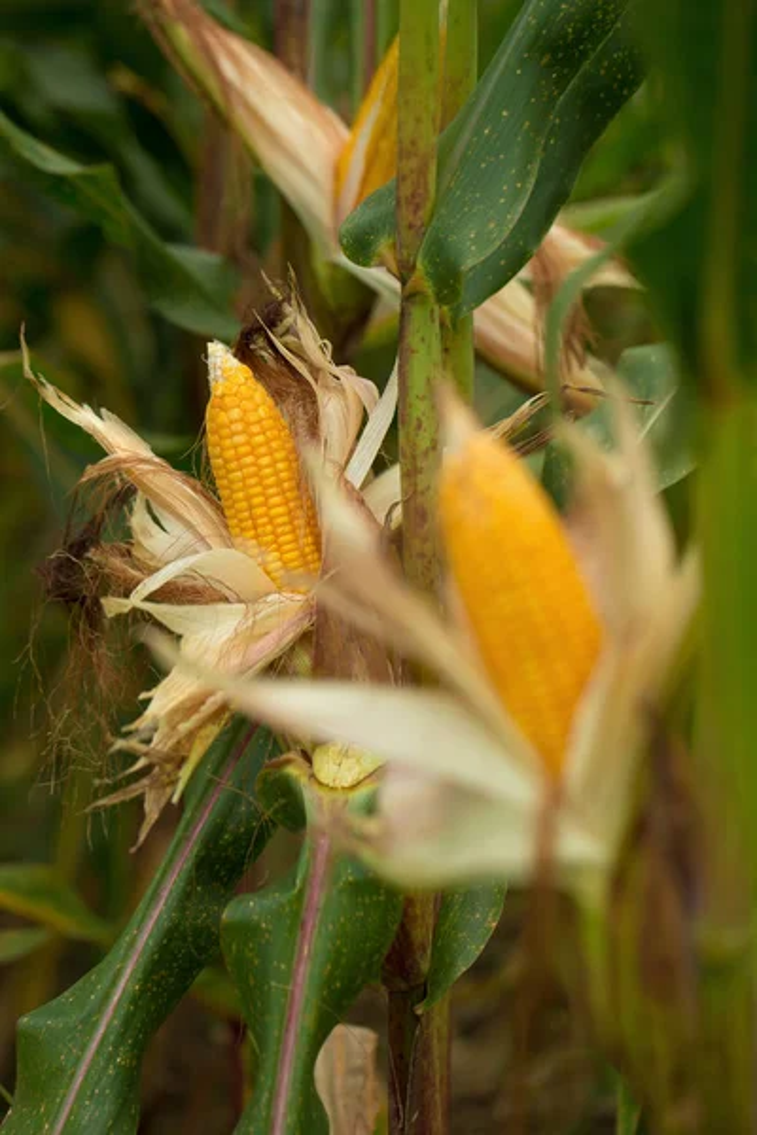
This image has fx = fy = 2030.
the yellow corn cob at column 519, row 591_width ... 48mm
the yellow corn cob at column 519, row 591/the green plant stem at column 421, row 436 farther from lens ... the green plant stem
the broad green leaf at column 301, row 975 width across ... 79mm
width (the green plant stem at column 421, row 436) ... 18mm
